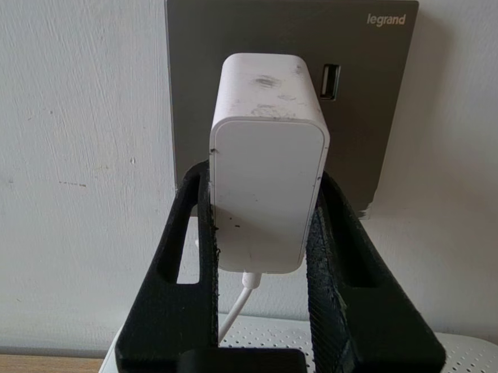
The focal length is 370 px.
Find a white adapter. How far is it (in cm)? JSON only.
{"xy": [267, 168], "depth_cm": 10.0}
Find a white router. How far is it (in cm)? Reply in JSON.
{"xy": [471, 358], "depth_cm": 18.2}
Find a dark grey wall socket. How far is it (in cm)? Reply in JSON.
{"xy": [371, 95], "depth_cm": 14.1}
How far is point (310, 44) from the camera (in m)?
0.133
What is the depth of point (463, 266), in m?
0.186
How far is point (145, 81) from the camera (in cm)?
15.1
